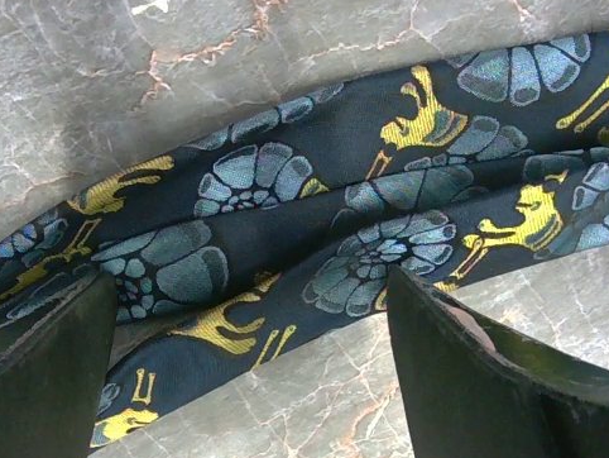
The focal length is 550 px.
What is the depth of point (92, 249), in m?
0.145
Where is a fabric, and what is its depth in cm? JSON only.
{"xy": [465, 167], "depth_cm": 14.9}
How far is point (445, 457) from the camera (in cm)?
10.3
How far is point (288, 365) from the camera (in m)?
0.164
